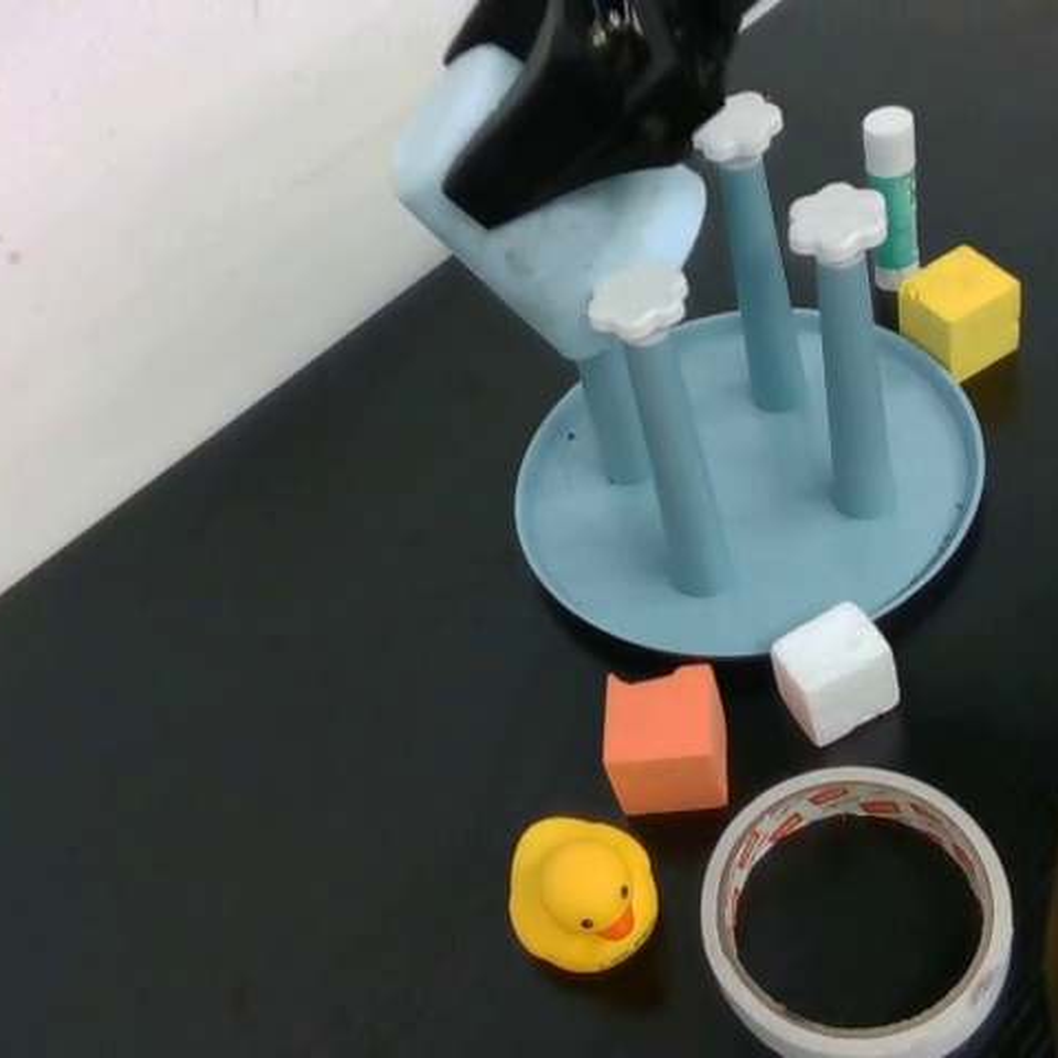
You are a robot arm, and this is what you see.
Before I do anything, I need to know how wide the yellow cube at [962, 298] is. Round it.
5 centimeters
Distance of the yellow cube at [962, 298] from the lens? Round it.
57 centimeters
